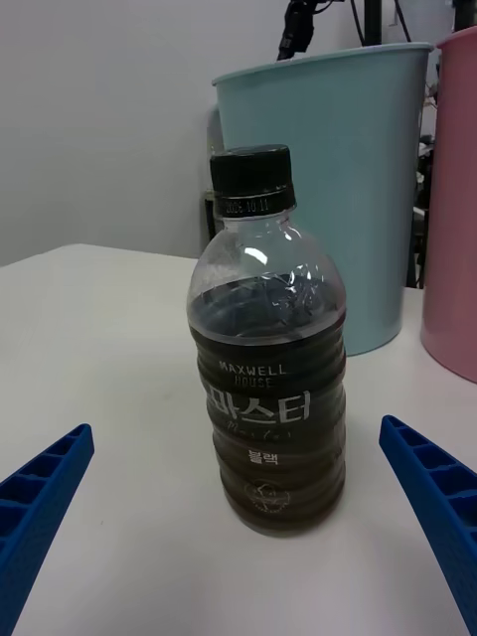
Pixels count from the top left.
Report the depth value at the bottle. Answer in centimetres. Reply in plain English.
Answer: 15.1 cm, roughly.
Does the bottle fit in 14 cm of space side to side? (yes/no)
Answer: yes
